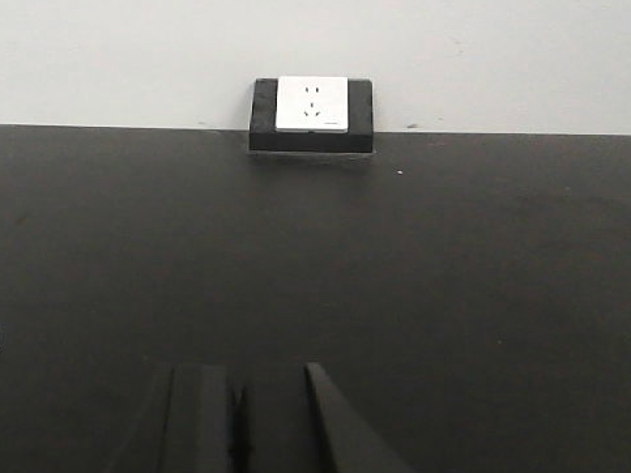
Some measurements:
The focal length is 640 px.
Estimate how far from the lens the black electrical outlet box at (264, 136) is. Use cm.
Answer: The picture puts the black electrical outlet box at (264, 136) at a depth of 77.9 centimetres.
